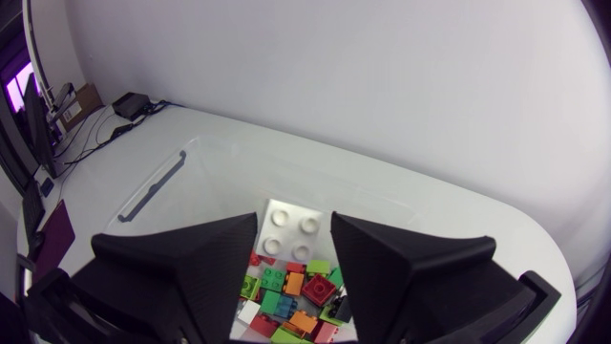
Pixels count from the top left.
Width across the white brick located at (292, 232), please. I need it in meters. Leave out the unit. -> 0.033
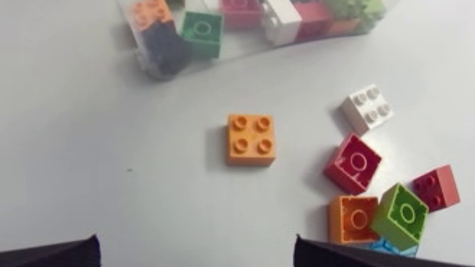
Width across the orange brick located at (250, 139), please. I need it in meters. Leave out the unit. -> 0.032
